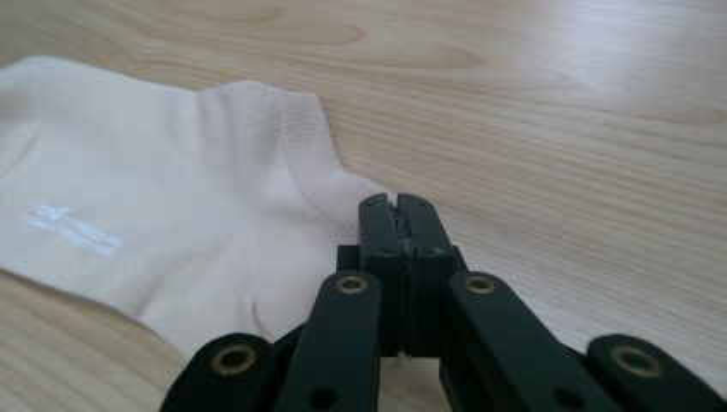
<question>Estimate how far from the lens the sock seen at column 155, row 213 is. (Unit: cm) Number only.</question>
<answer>13.0</answer>
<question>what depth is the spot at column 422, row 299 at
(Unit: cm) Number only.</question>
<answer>7.5</answer>
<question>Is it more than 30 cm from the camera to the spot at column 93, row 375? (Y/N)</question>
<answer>N</answer>
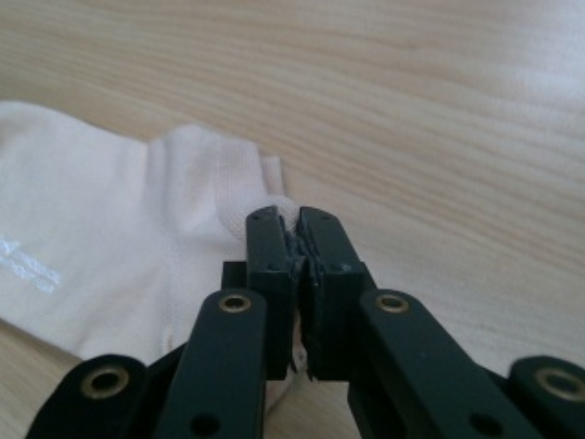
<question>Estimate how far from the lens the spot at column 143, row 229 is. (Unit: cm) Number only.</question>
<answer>13.8</answer>
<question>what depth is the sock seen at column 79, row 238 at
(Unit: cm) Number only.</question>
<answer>14.1</answer>
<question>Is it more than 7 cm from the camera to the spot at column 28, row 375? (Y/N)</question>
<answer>Y</answer>
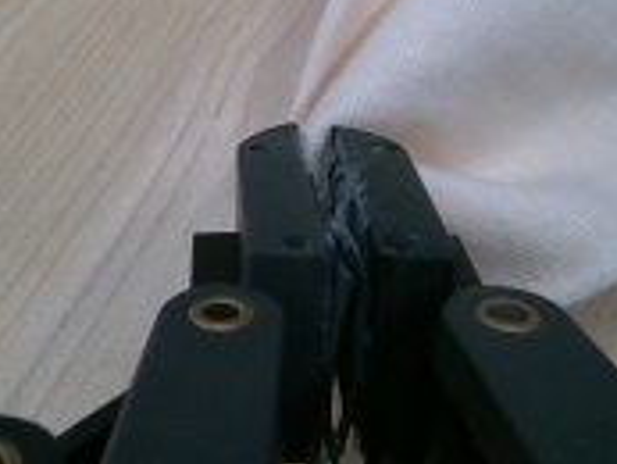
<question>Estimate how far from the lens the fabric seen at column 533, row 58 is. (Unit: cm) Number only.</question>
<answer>11.2</answer>
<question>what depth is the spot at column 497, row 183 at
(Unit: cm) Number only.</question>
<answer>10.6</answer>
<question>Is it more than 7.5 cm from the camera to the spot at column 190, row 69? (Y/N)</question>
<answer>Y</answer>
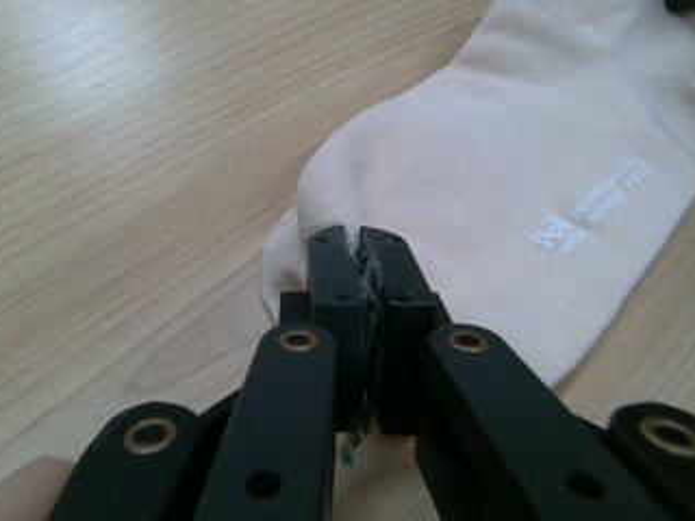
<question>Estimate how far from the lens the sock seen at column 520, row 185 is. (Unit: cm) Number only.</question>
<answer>13.7</answer>
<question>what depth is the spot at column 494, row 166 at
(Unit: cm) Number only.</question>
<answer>13.9</answer>
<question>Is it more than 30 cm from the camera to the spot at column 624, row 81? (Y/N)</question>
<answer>N</answer>
